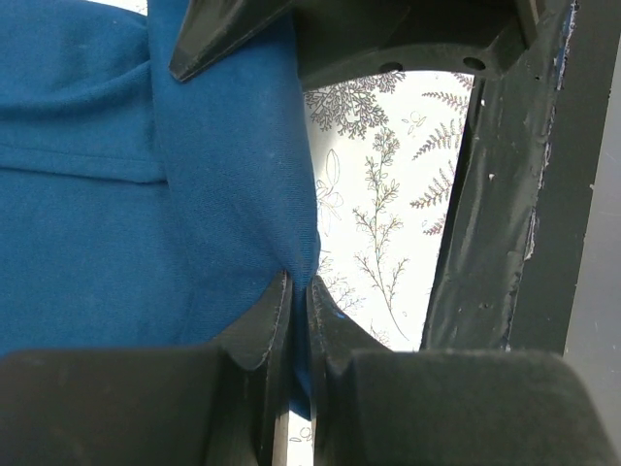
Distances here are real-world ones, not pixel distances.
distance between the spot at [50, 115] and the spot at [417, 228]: 8.0in
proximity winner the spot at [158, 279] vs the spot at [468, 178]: the spot at [158, 279]
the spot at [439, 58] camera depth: 5.4in
